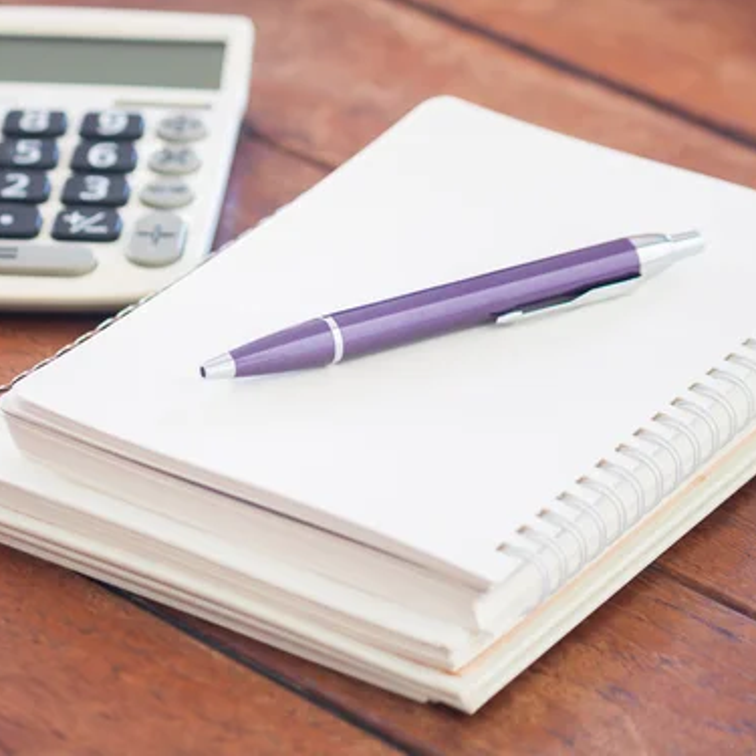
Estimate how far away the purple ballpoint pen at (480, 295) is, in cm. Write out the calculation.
Edge pixels: (198, 374), (702, 244)
Actual span parallel to the image plane ≈ 13.1 cm
Span in pixels = √((702 - 198)² + (374 - 244)²) = 520 px
Focal length ≈ 3290 px
Distance = focal length · actual span / span in pixels = 3290 · 13.1 / 520 = 82.9 cm
